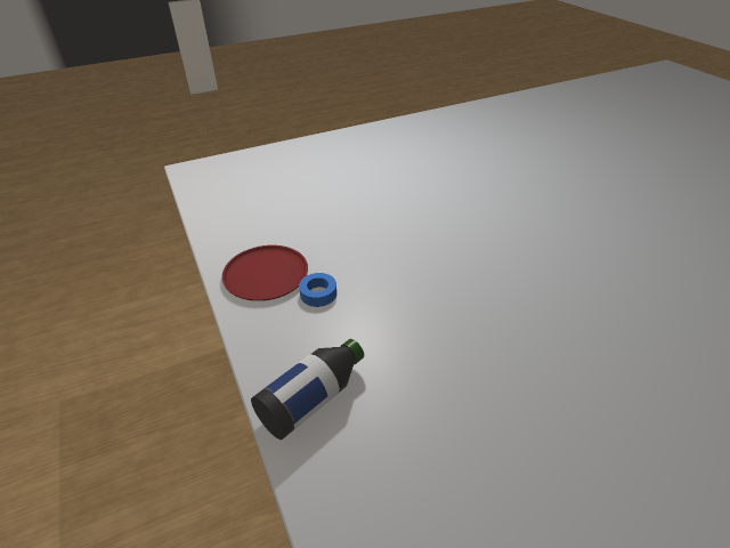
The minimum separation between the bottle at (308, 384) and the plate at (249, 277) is 0.147 m.
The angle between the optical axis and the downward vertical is 50°.
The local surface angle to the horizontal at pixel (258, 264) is 0°.
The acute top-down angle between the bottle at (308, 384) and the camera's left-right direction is 46°.
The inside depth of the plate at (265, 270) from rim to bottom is 0.008 m.
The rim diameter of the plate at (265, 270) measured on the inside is 0.127 m.
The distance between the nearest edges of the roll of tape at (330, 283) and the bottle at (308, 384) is 0.106 m.
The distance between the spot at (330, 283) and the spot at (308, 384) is 0.214 m.
